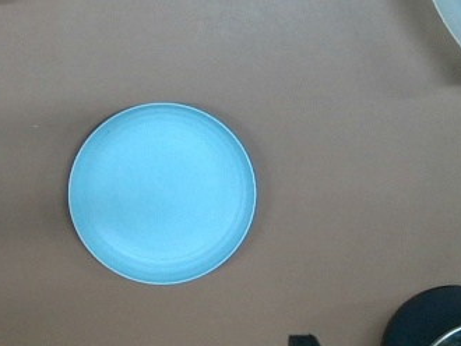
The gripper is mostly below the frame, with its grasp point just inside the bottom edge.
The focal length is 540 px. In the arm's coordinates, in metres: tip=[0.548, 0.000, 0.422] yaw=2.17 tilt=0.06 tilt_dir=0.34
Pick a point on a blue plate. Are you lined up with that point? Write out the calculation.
Blue plate: pixel (161, 194)
Where the gripper would land: (159, 133)
Gap right in the picture ≈ 0.001 m
Gap up in the picture ≈ -0.068 m
Picture right, in the arm's axes = (cos(yaw), sin(yaw)) = (cos(2.17), sin(2.17)) = (-0.564, 0.826)
Picture up, in the arm's axes = (-sin(yaw), cos(yaw)) = (-0.826, -0.564)
Move = gap right * picture right + gap up * picture up = 0.001 * (-0.564, 0.826) + (-0.068) * (-0.826, -0.564) = (0.056, 0.039) m
Target = tip + move = (0.548, 0.000) + (0.056, 0.039) = (0.604, 0.039) m
Distance to move = sqrt(0.056^2 + 0.039^2) = 0.068 m
Lined up (within 0.02 m)? 0.068 >= 0.02, so no
